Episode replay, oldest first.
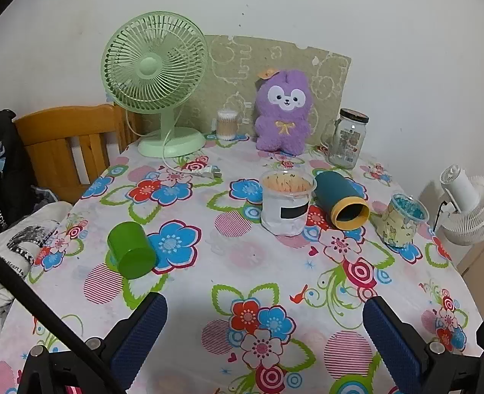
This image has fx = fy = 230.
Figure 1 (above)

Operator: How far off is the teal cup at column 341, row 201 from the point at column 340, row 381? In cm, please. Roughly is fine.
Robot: 25
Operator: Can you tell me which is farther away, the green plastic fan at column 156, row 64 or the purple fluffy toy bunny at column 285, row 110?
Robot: purple fluffy toy bunny
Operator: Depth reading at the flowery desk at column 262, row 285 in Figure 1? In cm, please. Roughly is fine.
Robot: 26
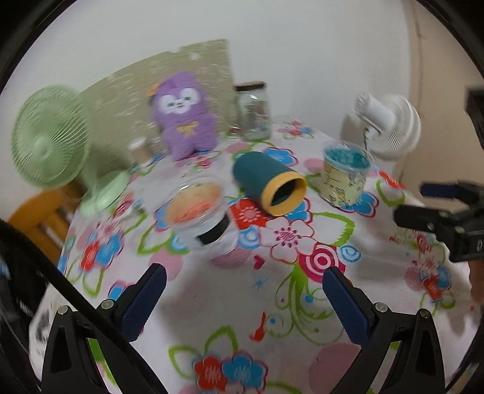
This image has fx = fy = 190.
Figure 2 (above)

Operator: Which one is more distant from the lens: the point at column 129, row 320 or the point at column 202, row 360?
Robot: point at column 202, row 360
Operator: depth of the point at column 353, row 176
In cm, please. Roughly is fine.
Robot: 20
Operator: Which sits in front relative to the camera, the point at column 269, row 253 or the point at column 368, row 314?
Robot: point at column 368, row 314
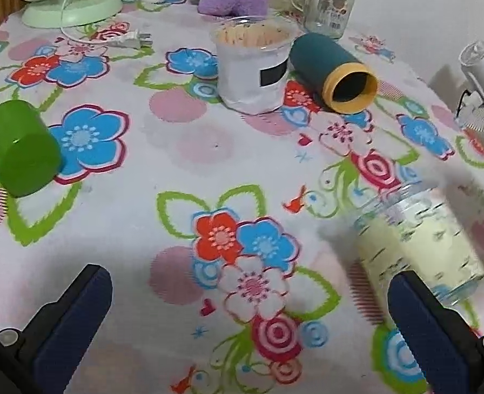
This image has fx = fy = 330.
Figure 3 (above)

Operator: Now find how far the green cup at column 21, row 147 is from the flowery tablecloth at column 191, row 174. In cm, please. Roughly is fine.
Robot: 12
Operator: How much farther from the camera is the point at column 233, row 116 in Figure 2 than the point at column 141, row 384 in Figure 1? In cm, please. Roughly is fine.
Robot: 36
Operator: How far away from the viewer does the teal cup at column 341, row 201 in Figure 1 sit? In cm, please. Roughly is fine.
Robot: 33
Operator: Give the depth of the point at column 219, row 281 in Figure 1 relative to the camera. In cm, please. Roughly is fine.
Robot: 26
